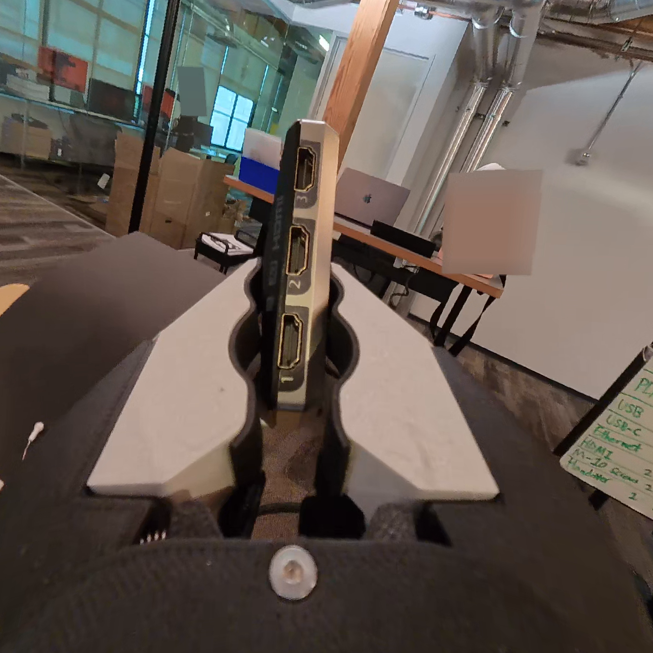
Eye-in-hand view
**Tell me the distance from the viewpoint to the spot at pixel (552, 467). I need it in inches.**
2.9

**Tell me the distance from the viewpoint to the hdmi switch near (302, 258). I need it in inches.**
4.2

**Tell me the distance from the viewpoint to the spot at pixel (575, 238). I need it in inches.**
151.6

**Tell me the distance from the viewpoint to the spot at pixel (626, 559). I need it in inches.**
88.5

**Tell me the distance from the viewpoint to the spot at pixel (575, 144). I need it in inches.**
144.1

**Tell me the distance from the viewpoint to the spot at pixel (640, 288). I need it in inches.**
149.3

